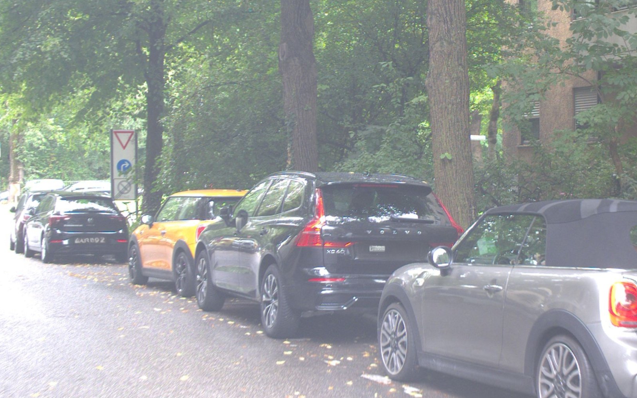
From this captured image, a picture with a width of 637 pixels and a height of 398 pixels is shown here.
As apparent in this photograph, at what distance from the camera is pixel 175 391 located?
384 inches

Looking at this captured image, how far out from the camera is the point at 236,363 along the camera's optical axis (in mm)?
11462

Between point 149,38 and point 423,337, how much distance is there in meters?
24.4

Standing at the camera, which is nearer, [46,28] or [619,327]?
[619,327]

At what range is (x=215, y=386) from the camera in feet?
33.2

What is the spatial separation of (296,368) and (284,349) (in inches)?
46.8

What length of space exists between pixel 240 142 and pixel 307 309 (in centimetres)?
1598

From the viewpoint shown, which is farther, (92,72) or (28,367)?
(92,72)

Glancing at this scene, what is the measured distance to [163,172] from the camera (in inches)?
1322

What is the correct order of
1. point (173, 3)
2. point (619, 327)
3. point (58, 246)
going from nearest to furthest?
point (619, 327)
point (58, 246)
point (173, 3)

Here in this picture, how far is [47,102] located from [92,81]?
5.29 feet

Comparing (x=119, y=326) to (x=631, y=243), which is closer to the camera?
(x=631, y=243)

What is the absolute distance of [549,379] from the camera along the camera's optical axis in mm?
8347

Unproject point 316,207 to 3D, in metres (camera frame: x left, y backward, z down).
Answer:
(0.01, -12.87, 0.08)

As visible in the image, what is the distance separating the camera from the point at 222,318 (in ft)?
49.4

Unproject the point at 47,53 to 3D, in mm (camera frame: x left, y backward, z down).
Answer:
(6334, -31562, -3393)

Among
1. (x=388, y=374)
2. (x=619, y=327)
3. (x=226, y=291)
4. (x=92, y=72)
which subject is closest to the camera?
(x=619, y=327)

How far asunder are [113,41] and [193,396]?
23.4 metres

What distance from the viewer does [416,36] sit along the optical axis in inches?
1086

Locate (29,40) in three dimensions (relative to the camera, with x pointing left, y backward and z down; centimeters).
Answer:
(704, -3289, -384)

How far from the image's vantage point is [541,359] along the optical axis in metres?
8.57

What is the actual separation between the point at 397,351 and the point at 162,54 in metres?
24.0

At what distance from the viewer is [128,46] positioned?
33044 mm
